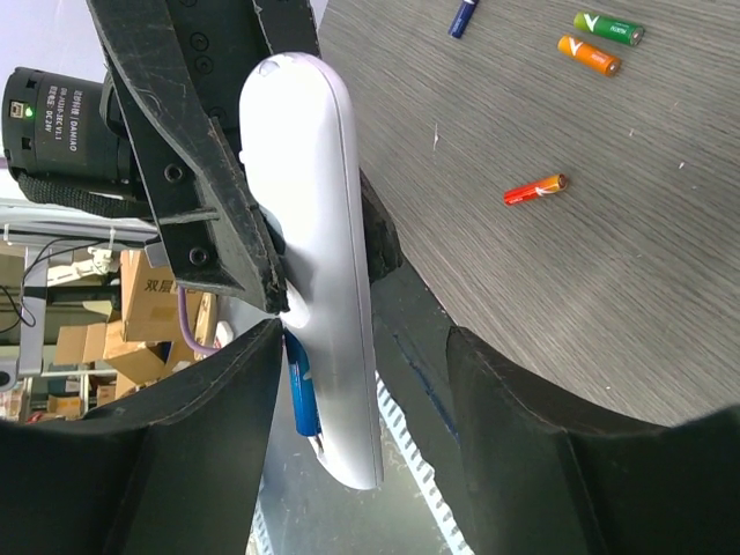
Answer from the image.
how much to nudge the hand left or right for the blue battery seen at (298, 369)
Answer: 1.9 centimetres left
